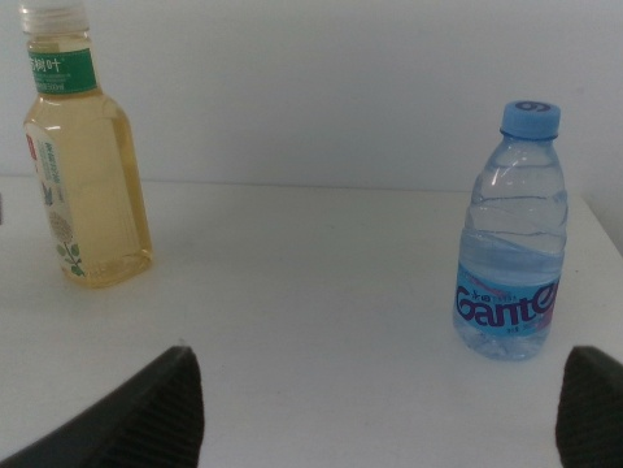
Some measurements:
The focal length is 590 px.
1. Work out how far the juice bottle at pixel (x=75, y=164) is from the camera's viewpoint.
Roughly 415mm
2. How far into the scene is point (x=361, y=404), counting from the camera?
Roughly 348mm
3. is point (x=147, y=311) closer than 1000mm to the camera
Yes
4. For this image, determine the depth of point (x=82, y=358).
Roughly 389mm
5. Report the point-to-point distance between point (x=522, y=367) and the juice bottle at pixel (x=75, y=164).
Roughly 331mm
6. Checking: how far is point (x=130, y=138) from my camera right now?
Roughly 447mm
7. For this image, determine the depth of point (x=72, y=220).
Roughly 433mm
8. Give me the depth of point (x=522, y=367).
Roughly 378mm
